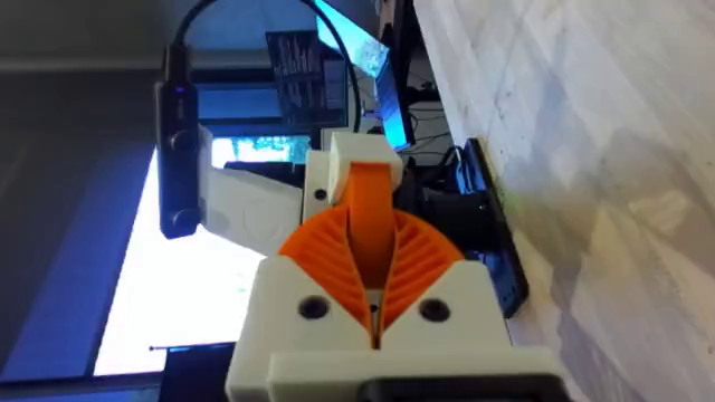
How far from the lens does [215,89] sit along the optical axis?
3082 millimetres

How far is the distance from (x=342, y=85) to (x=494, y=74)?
1549 millimetres

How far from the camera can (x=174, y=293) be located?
2414 millimetres

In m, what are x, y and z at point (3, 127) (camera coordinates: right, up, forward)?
(-2.329, 0.437, 2.652)

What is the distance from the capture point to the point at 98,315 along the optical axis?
7.221 ft

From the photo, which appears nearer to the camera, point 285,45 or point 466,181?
point 466,181

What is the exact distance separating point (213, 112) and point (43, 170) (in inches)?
44.20

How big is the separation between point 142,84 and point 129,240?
118.6 centimetres

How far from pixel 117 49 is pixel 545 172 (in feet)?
10.450

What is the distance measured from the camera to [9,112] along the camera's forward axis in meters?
2.711

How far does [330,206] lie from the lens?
0.255m

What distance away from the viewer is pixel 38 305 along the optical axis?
2169 millimetres

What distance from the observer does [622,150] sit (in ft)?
0.787

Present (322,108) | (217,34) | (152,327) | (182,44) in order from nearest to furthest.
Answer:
1. (182,44)
2. (322,108)
3. (152,327)
4. (217,34)

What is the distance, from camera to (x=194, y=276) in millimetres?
2491

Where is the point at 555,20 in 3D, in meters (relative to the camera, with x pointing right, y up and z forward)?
(0.144, 0.130, 0.303)

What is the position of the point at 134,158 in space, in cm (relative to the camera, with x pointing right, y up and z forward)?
(-151.8, 24.7, 272.3)

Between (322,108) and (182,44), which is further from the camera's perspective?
(322,108)

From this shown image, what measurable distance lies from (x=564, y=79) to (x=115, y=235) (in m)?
2.734

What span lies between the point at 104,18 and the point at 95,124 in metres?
0.691

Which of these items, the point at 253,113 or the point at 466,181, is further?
the point at 253,113

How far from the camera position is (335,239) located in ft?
0.468

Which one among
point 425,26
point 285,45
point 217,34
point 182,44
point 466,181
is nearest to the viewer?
point 182,44
